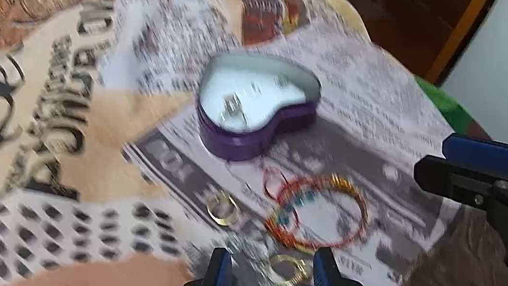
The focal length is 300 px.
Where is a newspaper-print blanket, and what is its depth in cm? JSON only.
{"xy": [69, 177], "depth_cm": 15.3}
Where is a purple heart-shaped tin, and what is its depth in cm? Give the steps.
Position in the image: (253, 97)
Opposite edges: (196, 102), (315, 114)
Size in pixels = sqrt((315 - 196)**2 + (114 - 102)**2) = 120 px
Real size ~ 9.3 cm
Distance = focal length * real size / size in pixels = 300 * 9.3 / 120 = 23.2 cm
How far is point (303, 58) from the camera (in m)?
0.292
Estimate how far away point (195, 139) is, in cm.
22.3
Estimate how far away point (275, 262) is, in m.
0.171
